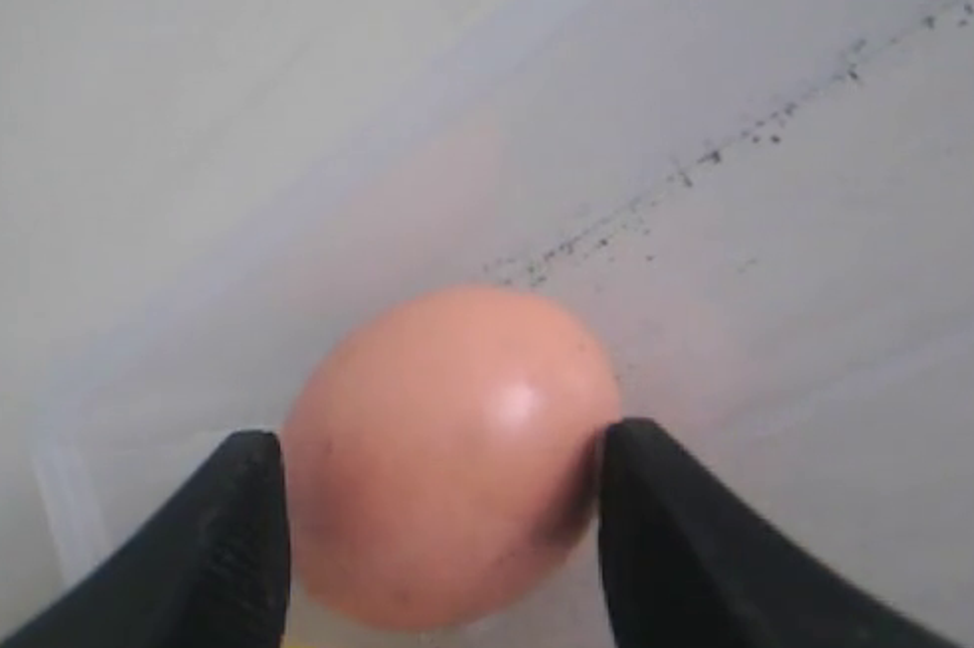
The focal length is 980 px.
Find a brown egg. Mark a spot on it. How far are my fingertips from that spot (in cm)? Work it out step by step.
Where the fingertips would meet: at (441, 502), depth ≈ 12.0 cm
Brown egg: at (442, 438), depth ≈ 11.9 cm
Ahead = object depth - fingertip depth = 11.9 - 12.0 = -0.1 cm
Right of the fingertips ≈ 0.0 cm
Down from the fingertips ≈ -0.8 cm
Distance = √(ahead² + right² + down²) = √((-0.1)² + 0.0² + (-0.8)²) = 0.8 cm
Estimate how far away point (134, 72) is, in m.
0.227
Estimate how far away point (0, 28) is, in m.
0.259
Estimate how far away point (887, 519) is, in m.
0.132
